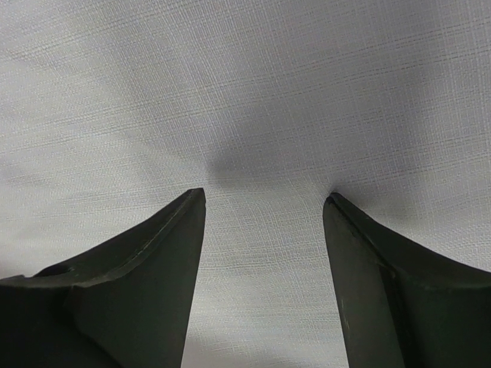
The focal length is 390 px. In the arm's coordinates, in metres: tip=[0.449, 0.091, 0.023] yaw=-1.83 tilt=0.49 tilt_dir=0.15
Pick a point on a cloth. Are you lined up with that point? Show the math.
Cloth: pixel (403, 75)
Where the gripper would land: (268, 193)
Gap right in the picture ~ 0.045 m
Gap up in the picture ~ 0.050 m
Picture right, in the arm's axes = (cos(yaw), sin(yaw)) = (cos(-1.83), sin(-1.83)) = (-0.256, -0.967)
Picture up, in the arm's axes = (-sin(yaw), cos(yaw)) = (0.967, -0.256)
Move = gap right * picture right + gap up * picture up = 0.045 * (-0.256, -0.967) + 0.050 * (0.967, -0.256) = (0.037, -0.056) m
Goal = tip + move = (0.449, 0.091) + (0.037, -0.056) = (0.486, 0.035) m
Length of the move = sqrt(0.037**2 + (-0.056)**2) = 0.067 m
Lined up (within 0.02 m)? 0.067 >= 0.02, so no
